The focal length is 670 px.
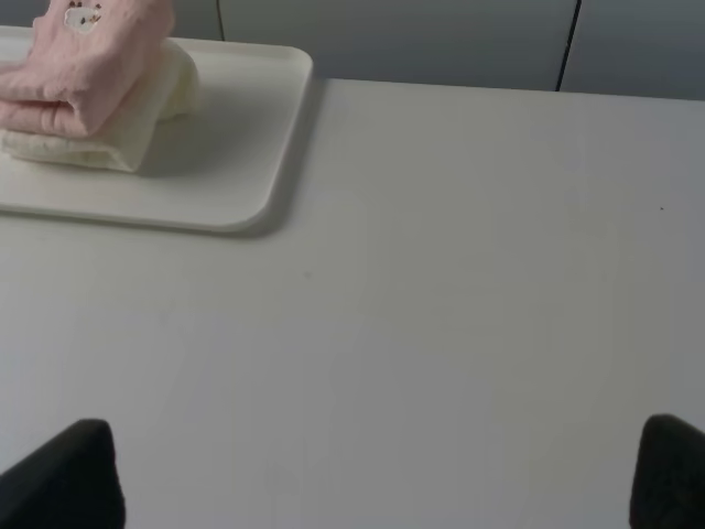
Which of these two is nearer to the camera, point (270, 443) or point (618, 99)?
point (270, 443)

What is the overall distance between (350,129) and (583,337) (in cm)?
25.7

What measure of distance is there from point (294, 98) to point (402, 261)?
20.2 centimetres

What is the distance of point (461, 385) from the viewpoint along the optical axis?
1.379 ft

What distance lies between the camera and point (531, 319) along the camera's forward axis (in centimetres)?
45.4

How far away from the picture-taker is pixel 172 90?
53.4 centimetres

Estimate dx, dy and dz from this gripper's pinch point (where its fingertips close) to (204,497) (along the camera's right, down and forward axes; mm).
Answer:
(-85, 96, 252)

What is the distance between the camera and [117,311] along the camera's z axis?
44.8 centimetres

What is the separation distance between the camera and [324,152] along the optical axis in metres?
0.55

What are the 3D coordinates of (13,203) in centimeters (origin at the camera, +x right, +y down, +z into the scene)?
(-25.1, -4.7, 50.0)

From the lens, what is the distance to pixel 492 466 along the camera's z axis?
0.39 meters

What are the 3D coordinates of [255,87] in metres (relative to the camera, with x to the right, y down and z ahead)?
(-0.089, -0.161, 0.601)

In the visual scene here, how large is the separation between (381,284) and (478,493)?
153 millimetres

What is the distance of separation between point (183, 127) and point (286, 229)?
0.14 metres

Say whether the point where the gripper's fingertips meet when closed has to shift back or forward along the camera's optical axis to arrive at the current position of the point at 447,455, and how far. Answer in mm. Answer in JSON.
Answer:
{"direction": "forward", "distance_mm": 271}

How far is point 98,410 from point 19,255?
143 millimetres

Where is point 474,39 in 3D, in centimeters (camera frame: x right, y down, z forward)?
(11.5, -22.1, 65.2)

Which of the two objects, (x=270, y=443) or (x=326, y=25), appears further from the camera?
(x=326, y=25)

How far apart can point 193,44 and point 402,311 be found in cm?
34.9

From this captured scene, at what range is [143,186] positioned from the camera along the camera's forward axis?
520 millimetres

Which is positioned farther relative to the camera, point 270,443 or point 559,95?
point 559,95

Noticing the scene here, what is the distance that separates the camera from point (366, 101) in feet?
1.95

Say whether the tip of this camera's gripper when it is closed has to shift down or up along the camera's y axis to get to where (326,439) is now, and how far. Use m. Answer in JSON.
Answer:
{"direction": "down", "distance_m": 0.071}

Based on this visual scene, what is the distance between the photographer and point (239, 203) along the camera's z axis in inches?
20.19

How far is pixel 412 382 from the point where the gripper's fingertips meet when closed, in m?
0.30
